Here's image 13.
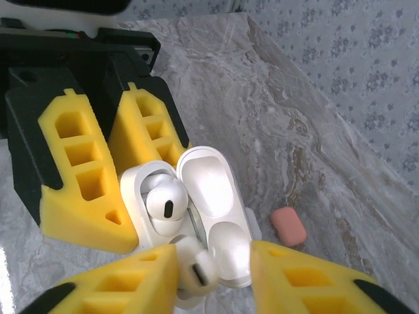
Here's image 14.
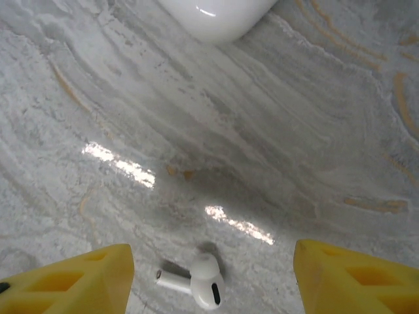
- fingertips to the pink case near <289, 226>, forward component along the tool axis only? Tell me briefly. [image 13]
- Around 24.0 cm to go.
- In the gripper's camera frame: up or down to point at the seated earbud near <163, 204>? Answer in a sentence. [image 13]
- Go up.
